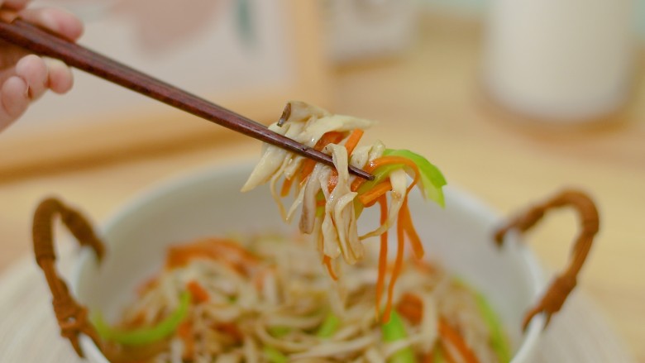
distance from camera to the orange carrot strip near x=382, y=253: 40.3 centimeters
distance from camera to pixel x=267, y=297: 46.0 centimeters
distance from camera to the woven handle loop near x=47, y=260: 39.2 centimeters
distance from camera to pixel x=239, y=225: 52.1 centimeters
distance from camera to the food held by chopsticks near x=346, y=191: 37.4 centimeters
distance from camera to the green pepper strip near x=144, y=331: 43.7 centimeters
